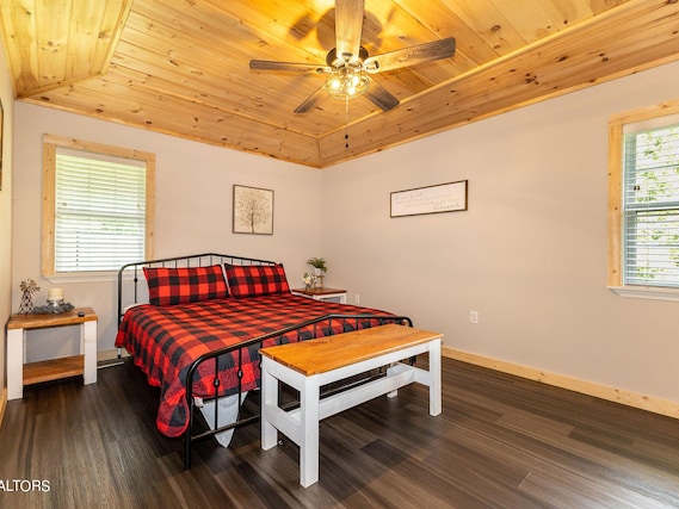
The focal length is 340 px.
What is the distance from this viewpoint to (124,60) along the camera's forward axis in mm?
2778

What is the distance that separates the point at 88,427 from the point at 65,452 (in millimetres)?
287

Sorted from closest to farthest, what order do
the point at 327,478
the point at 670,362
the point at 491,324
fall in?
the point at 327,478, the point at 670,362, the point at 491,324

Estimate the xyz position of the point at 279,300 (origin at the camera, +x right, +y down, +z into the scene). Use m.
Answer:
(-0.65, 0.50, 3.62)

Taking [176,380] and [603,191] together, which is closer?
[176,380]

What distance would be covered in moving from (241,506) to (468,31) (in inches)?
130

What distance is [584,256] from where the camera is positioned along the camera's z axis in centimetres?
293

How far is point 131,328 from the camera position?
111 inches

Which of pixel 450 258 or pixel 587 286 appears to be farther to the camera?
pixel 450 258

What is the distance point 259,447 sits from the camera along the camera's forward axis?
6.56 feet

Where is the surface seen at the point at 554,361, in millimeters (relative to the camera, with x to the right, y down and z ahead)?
(1898, 952, 3087)

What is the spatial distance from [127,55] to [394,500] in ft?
12.0

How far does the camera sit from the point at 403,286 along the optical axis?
4.28 m

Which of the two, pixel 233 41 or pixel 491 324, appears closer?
pixel 233 41

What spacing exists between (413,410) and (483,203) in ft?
7.16

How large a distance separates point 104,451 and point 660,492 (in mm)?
2933

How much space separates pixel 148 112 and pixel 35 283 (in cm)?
201

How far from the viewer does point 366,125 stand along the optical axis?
4.21 meters

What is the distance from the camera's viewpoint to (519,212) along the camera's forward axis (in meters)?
3.30

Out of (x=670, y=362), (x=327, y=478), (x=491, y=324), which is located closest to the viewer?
(x=327, y=478)

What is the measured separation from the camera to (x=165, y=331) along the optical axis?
2252mm

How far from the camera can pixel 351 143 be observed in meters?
4.65

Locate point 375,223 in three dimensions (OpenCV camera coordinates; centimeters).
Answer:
(48, -43, 464)
